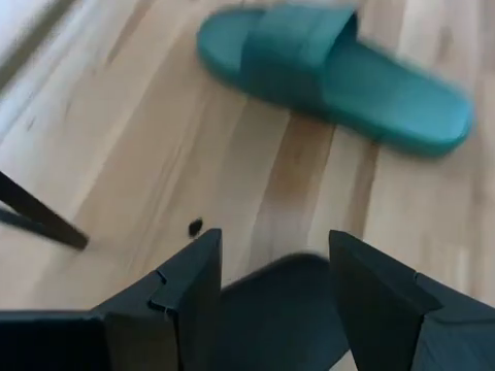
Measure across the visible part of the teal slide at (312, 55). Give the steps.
Actual size ≈ 26.7 cm
Opposite edges: (209, 18), (471, 113)
Size in the image = √((471 - 209)² + (113 - 18)²) = 279 px
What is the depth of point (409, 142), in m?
0.30
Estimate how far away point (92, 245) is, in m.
0.26
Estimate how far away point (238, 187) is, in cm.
28.9
